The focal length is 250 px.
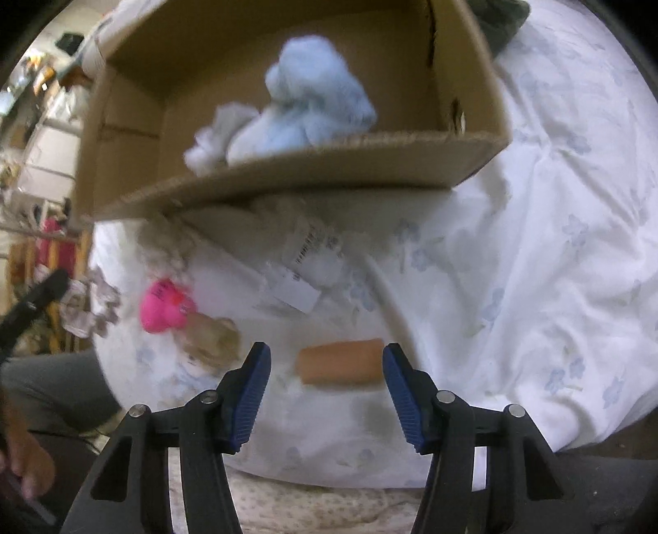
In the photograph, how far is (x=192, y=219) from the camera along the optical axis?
180mm

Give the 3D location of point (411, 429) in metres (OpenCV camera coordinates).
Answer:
(0.027, 0.048, 0.070)

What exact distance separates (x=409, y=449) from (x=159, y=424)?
0.138 m

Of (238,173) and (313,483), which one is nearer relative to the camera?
(238,173)

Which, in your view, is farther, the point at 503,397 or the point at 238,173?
the point at 503,397

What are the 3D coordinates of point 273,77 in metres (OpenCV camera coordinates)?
(-0.032, -0.123, 0.110)

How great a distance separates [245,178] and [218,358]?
0.126m

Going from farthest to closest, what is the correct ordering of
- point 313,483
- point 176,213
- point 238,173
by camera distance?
1. point 176,213
2. point 313,483
3. point 238,173

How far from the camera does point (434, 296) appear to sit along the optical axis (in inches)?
5.13

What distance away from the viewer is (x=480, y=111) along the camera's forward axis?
55 millimetres

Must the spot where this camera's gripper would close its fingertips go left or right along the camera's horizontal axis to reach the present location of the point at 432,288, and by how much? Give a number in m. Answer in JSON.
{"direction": "right", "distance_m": 0.057}

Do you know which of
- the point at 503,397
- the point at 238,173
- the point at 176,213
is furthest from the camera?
the point at 176,213

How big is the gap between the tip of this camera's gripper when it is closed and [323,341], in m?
0.022

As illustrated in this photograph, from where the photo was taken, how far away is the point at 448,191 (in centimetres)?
12.6

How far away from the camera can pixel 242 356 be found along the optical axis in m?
0.167

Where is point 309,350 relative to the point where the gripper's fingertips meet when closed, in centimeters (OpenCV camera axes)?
(-1.2, 0.3, 2.1)

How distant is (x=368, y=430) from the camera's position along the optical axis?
13.6 cm

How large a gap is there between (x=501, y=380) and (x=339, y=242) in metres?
0.126

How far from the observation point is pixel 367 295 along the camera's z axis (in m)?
0.144

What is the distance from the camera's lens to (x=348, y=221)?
0.144 m

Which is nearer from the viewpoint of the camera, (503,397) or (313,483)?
(503,397)

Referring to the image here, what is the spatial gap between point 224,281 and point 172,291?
46mm

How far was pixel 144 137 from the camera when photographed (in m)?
0.183

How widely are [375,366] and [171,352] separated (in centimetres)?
17.5

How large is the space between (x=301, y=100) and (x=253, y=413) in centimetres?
14.4

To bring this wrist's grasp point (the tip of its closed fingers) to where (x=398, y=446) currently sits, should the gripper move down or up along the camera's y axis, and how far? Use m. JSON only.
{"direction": "down", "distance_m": 0.064}

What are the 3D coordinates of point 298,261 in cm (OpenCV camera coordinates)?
(-1.7, -1.3, 14.7)
